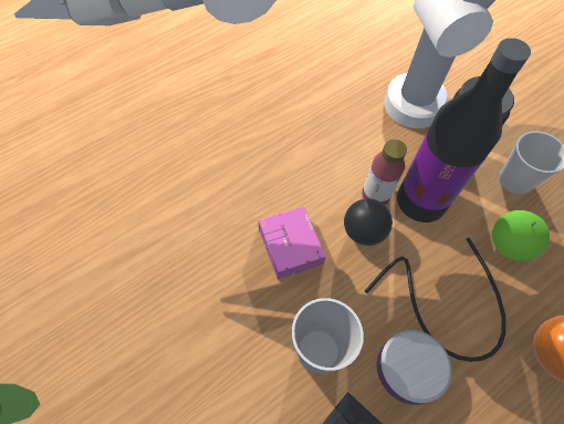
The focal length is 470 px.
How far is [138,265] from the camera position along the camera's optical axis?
66.2 centimetres

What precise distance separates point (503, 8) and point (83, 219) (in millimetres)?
868

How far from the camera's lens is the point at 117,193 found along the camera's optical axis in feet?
2.343

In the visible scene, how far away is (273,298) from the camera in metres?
0.647

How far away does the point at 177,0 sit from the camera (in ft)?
1.456

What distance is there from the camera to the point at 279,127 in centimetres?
78.1

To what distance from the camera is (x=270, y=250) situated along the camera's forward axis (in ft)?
2.123

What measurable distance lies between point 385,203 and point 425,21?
10.14 inches

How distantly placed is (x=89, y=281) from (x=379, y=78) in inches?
23.12

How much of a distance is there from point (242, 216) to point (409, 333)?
283 mm

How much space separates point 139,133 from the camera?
76.7cm

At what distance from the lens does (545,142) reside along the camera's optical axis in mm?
700

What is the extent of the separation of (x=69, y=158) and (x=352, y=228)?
1.513 ft

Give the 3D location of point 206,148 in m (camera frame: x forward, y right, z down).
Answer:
(0.757, -0.123, -0.103)

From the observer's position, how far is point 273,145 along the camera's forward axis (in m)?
0.764

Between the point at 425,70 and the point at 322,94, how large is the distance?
18.3cm

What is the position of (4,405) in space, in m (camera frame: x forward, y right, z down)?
(0.264, -0.159, 0.111)

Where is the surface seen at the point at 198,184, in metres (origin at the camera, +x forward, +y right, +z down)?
(0.726, -0.130, -0.043)
